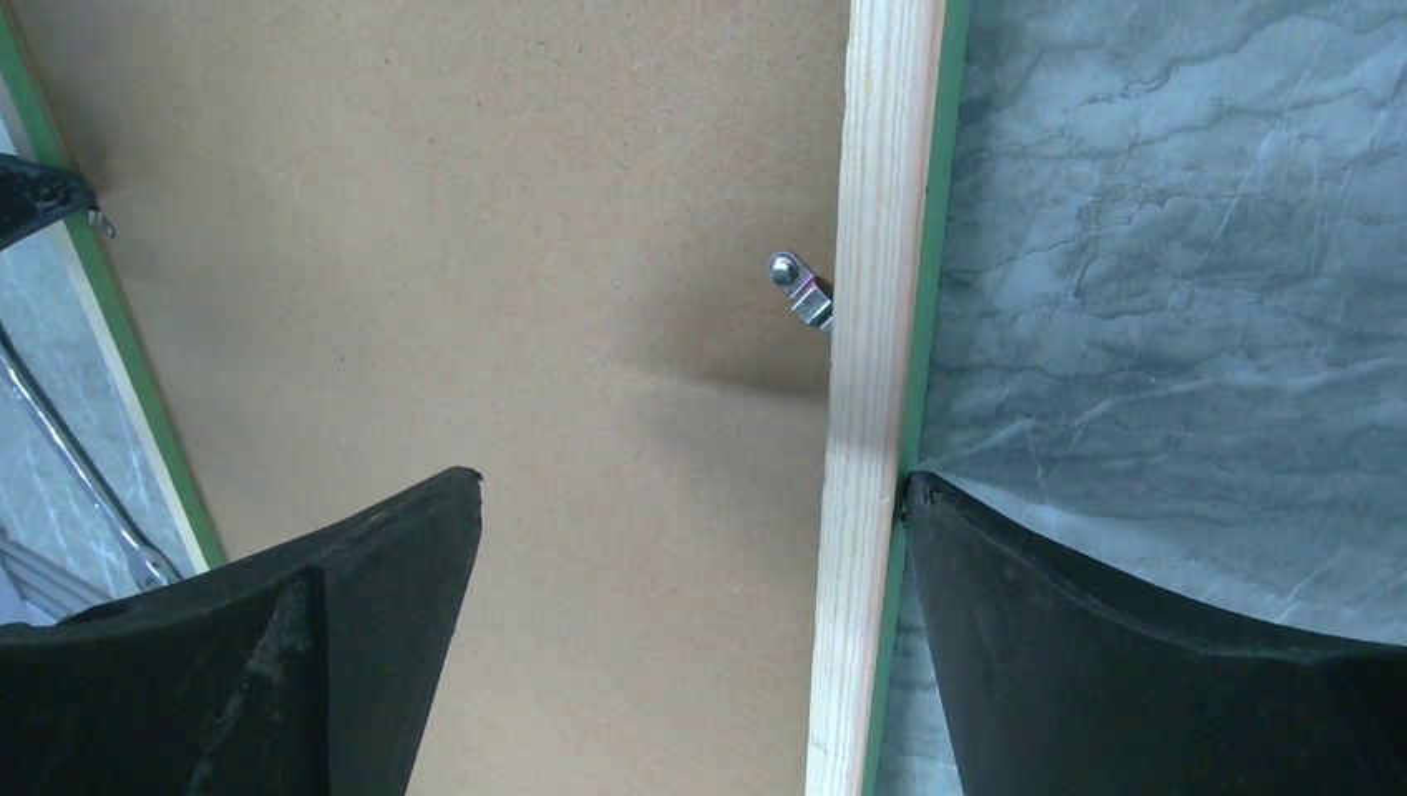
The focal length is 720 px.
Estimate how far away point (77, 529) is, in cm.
49.3
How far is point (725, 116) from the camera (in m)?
0.14
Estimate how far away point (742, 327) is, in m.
0.16
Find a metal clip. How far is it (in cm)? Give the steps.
Position in the image: (803, 286)
Edge pixels: (771, 259), (832, 320)
Span in the image = sqrt((832 - 771)**2 + (320 - 259)**2) = 86 px
True span ~ 1.8 cm
Depth = focal length * true span / span in the image = 720 * 1.8 / 86 = 15.1 cm
